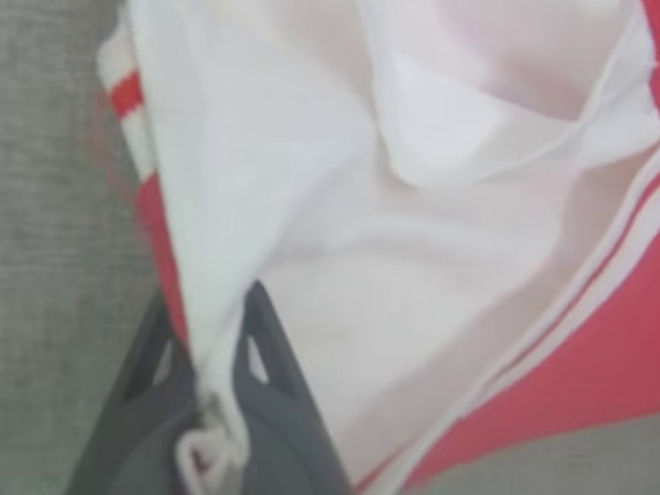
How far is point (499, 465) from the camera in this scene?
202 mm

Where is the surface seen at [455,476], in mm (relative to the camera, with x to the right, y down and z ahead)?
(34, 63, 195)

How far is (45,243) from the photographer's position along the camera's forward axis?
0.479 ft

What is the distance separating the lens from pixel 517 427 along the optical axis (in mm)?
200

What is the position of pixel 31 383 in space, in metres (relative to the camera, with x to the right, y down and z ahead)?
(-0.066, 0.030, 0.143)

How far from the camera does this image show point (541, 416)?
0.664 feet

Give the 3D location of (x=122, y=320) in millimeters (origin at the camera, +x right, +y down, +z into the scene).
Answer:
(-48, 17, 153)

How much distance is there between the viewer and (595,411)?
0.213 meters

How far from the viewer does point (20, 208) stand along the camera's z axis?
0.144m

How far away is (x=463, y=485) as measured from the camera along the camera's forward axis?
19.6 centimetres

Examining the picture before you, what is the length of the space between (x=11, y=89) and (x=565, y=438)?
7.14 inches

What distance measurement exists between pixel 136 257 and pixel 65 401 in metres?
0.036

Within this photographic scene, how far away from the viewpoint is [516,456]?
205 millimetres

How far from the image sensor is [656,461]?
0.230 m
